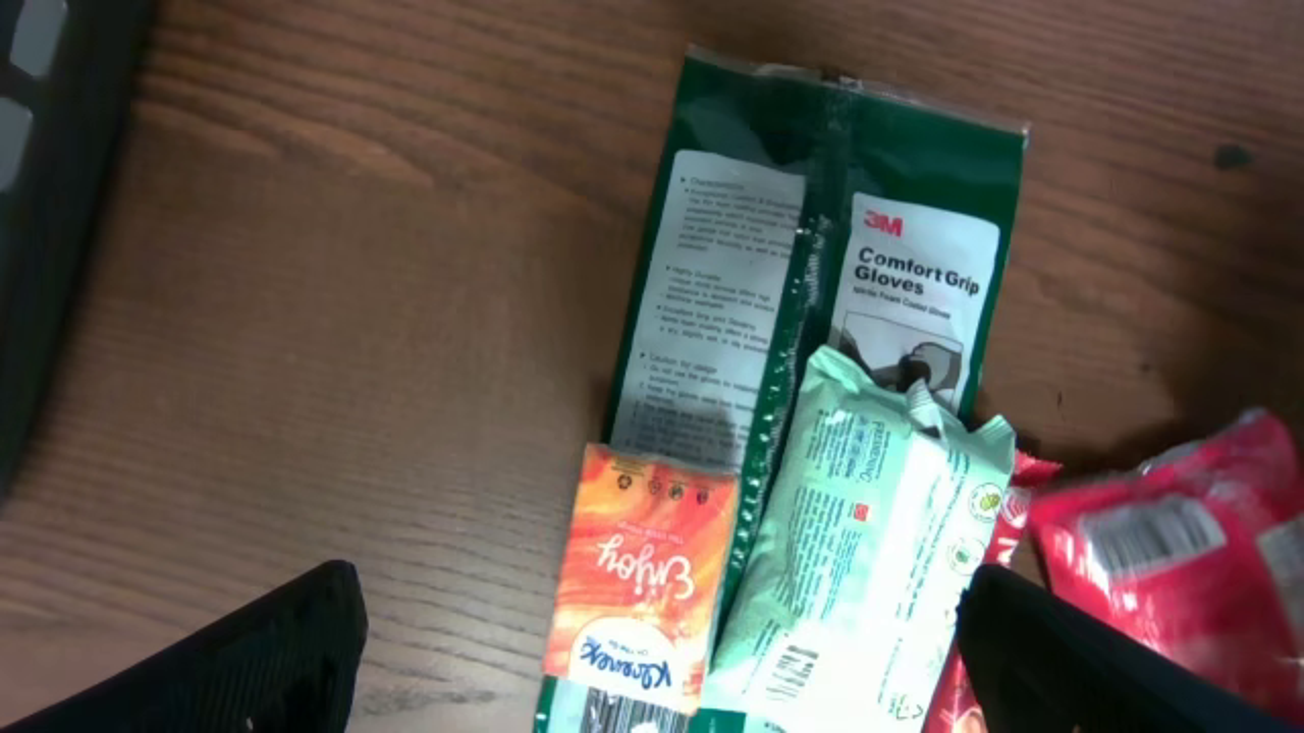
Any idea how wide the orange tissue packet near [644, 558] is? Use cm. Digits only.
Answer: 4.9
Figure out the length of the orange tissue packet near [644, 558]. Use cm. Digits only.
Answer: 7.1
